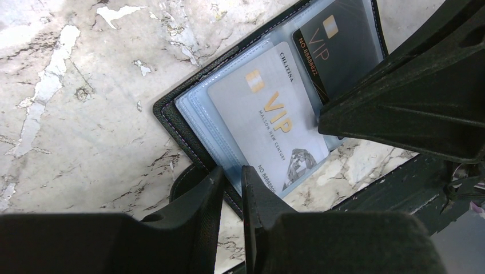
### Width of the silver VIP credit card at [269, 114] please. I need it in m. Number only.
0.054

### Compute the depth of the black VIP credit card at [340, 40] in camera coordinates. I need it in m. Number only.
0.157

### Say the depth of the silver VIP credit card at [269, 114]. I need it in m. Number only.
0.148

